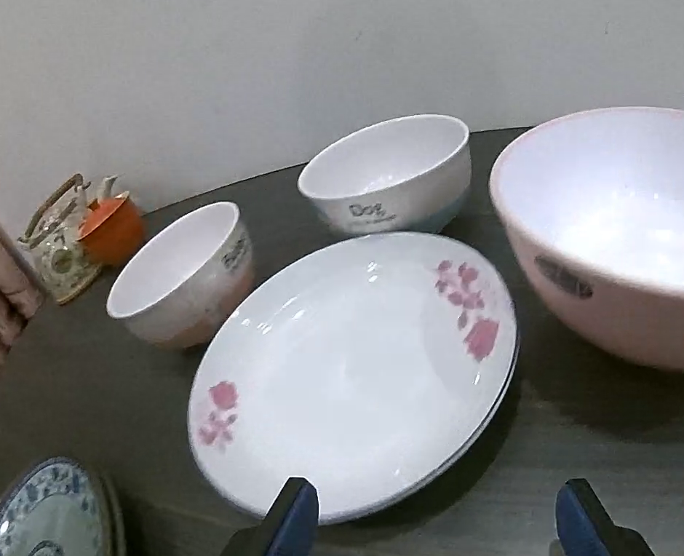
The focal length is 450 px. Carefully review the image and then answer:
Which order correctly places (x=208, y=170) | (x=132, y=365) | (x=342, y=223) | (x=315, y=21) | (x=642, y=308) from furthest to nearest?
(x=208, y=170) → (x=315, y=21) → (x=132, y=365) → (x=342, y=223) → (x=642, y=308)

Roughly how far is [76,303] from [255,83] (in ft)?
1.141

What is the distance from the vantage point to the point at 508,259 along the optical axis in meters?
0.251

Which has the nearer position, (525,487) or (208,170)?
(525,487)

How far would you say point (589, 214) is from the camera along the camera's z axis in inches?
7.79

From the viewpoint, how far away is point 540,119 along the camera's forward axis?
375 mm

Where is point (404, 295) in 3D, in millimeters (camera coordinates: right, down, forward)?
(35, 9, 247)

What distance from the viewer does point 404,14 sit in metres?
0.360

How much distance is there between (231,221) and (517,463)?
245 mm

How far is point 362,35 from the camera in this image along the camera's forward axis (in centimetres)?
38.7

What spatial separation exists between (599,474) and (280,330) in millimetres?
188

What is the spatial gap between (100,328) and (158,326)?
0.208 m

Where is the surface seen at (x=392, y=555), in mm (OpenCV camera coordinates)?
(16, 107, 151)

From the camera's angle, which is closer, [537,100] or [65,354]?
[537,100]

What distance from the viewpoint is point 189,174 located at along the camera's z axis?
57.3 cm

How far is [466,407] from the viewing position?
6.98 inches

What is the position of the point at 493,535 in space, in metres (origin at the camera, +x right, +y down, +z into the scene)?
(0.055, 0.095, 0.141)

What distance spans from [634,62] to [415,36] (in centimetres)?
19.5

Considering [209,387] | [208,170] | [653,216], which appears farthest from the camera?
[208,170]

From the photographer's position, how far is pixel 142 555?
19.7 centimetres

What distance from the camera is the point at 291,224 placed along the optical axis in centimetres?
39.2

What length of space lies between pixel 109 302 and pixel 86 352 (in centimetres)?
15.4

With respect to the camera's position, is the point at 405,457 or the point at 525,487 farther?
the point at 405,457
